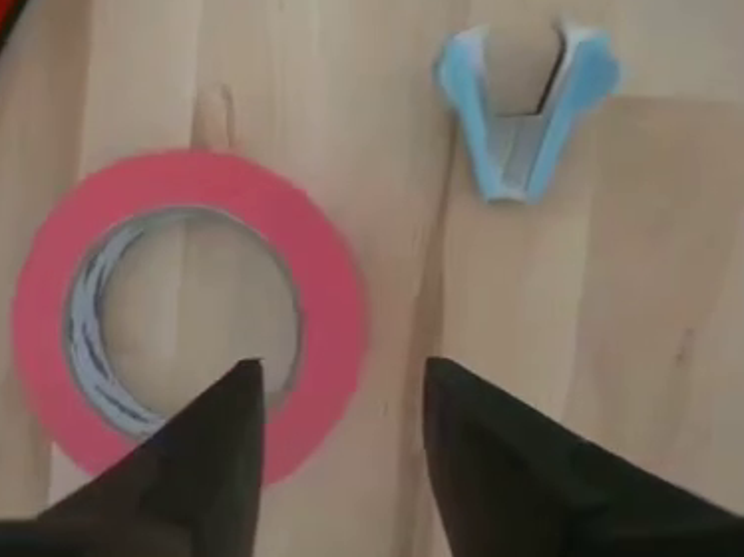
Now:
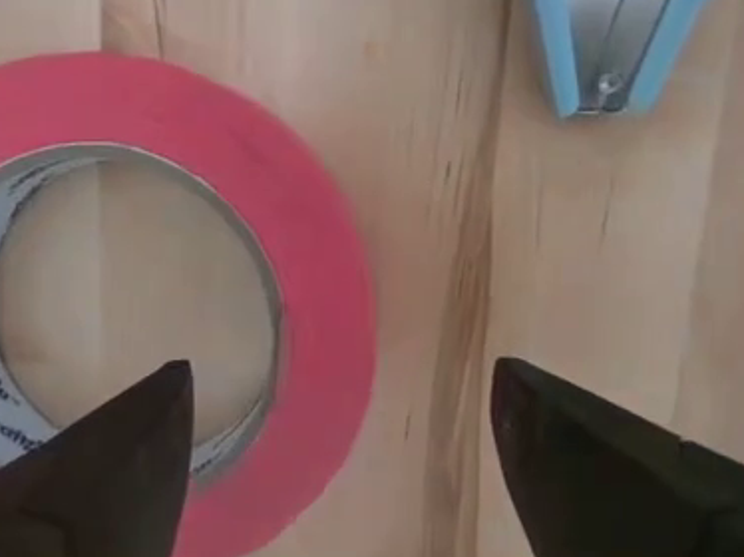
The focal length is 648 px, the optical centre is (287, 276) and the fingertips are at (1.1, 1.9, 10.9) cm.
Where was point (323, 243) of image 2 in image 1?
[332, 273]
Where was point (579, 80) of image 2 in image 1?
[495, 179]
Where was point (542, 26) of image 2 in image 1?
[469, 146]
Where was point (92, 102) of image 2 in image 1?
[189, 180]
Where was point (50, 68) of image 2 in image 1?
[159, 158]
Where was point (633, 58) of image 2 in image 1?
[527, 167]
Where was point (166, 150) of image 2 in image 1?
[233, 211]
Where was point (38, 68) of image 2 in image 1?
[151, 158]
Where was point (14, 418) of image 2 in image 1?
[111, 389]
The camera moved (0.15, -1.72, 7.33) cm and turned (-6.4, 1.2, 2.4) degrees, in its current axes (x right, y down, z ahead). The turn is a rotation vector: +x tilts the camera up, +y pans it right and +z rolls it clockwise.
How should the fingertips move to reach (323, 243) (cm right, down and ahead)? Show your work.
Match in image 1: (332, 273)
Lens distortion: small
Without the rotation = (332, 273) rotated by (6.4, -1.2, -2.4) degrees = (317, 199)
Shift in y = 199 - 243 = -44 px
Pixels from centre = 199 - 276 = -77 px
Depth = (focal length × move down - pixels from centre × move ahead) / shift = (648 × (-1.72) - (-77) × 7.33) / (-44) = (-1114.56 - (-564.41)) / (-44) = -550.15 / (-44) = 12.5 cm
Right of the camera = (x - centre x) × depth / focal length = (323 - 287) × 12.5 / 648 = 0.7 cm
Down from the camera = (y - centre y) × depth / focal length = (243 - 276) × 12.5 / 648 = -0.6 cm
From the fingertips = (right, down, depth) - fingertips = (0.7, -0.6, 12.5) - (1.1, 1.9, 10.9) = (-0.4, -2.5, 1.6) cm
Is that point where the fingertips would close? no
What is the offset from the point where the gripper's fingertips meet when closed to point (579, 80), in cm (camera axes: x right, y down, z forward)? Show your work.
Match in image 1: (495, 179)
Lens distortion: small
Without the rotation = (495, 179) rotated by (6.4, -1.2, -2.4) degrees = (479, 96)
Shift in x = 479 - 579 = -100 px
Pixels from centre = 479 - 287 = 192 px
Depth = (focal length × move right - pixels from centre × move ahead) / shift = (648 × 0.15 - 192 × 7.33) / (-100) = (97.2 - 1407.36) / (-100) = -1310.16 / (-100) = 13.1 cm
Right of the camera = (x - centre x) × depth / focal length = (579 - 287) × 13.1 / 648 = 5.9 cm
Down from the camera = (y - centre y) × depth / focal length = (80 - 276) × 13.1 / 648 = -4.0 cm
From the fingertips = (right, down, depth) - fingertips = (5.9, -4.0, 13.1) - (1.1, 1.9, 10.9) = (4.8, -5.9, 2.2) cm
Is that point where the fingertips would close? no
